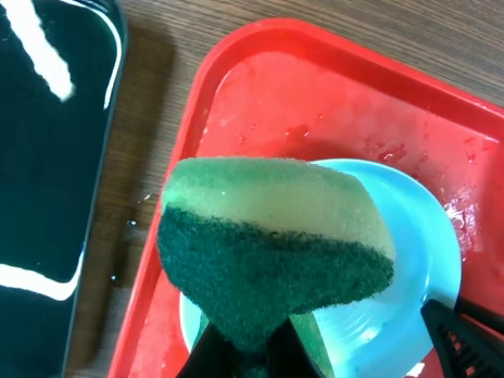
width across the green sponge near 277,248 (cm) ... 4.5
deeper of the red tray and the green sponge near 277,248 ... red tray
